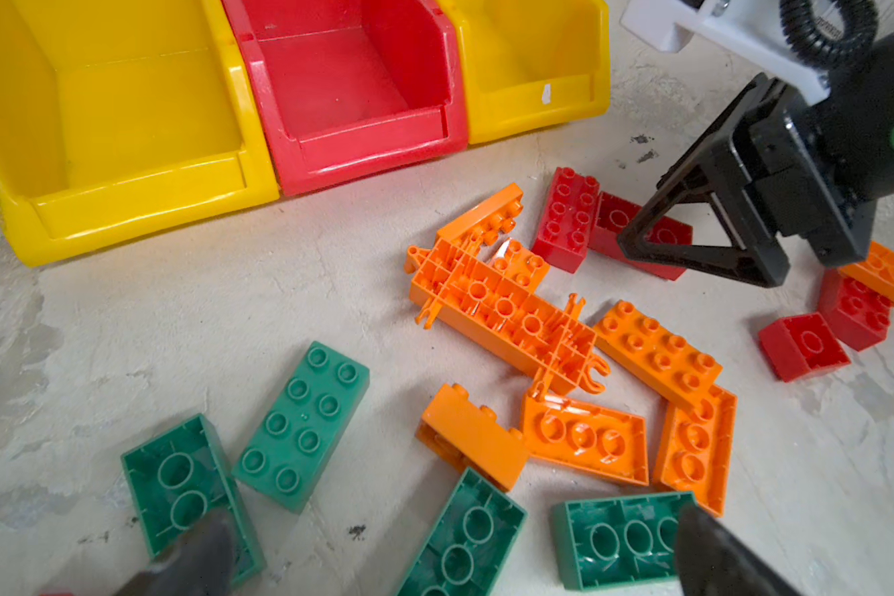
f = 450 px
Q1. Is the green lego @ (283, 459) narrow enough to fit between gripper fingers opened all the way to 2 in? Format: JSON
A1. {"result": true}

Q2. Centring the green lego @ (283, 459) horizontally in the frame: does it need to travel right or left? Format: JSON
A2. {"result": "right"}

